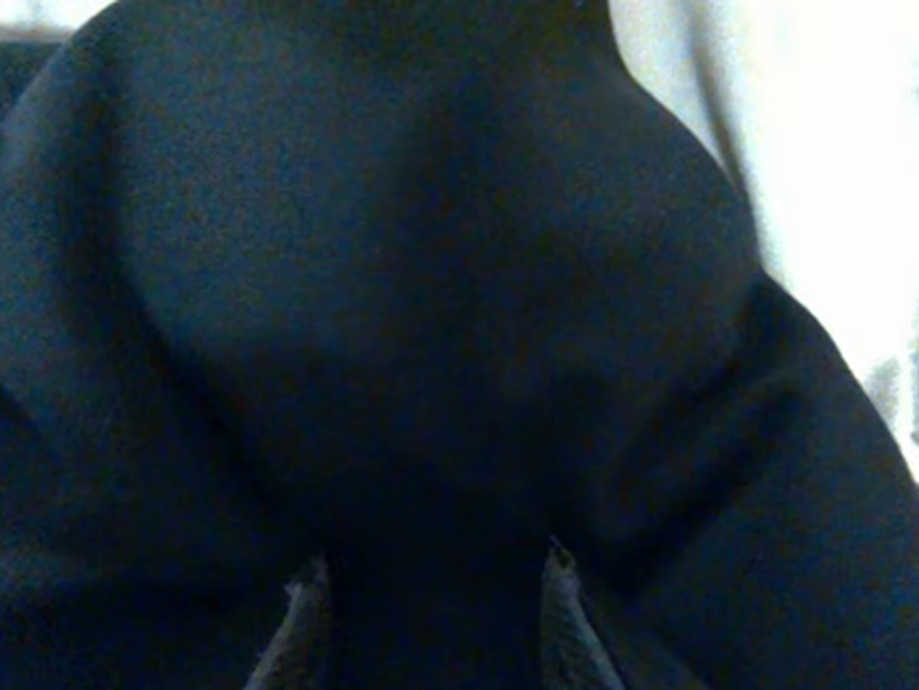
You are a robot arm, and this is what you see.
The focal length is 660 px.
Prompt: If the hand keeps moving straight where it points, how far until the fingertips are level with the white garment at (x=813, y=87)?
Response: 0.093 meters

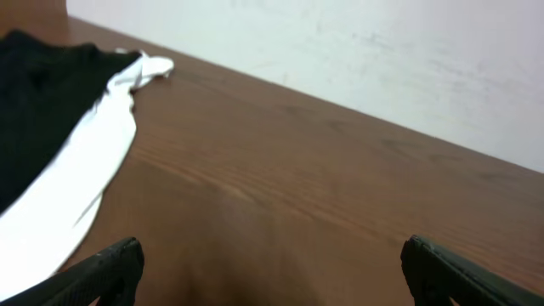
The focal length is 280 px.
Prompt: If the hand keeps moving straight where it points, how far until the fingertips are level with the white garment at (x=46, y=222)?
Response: 0.105 meters

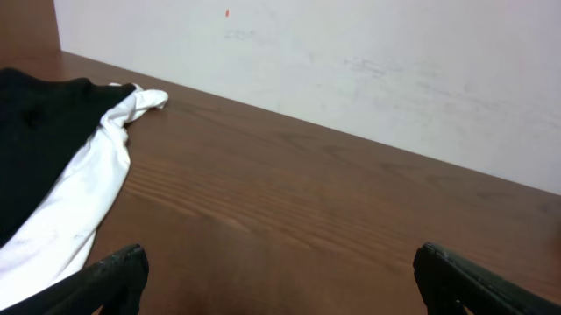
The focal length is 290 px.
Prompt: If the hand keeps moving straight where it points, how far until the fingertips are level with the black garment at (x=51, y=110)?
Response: 0.297 meters

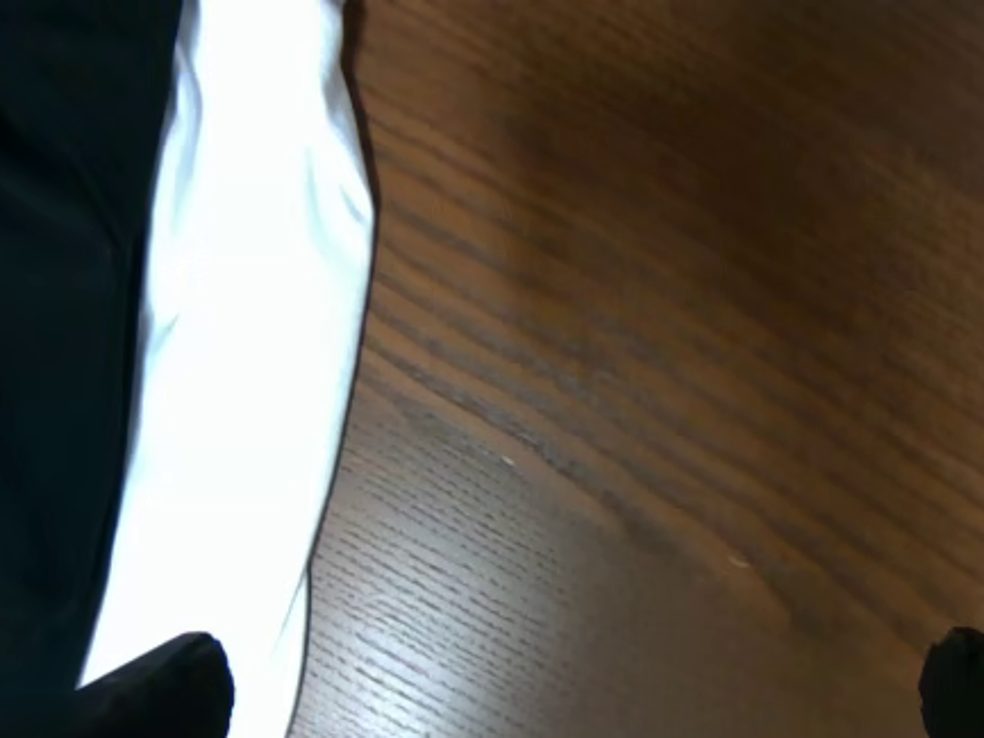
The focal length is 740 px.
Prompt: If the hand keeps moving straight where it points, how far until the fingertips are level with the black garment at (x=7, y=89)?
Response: 0.139 meters

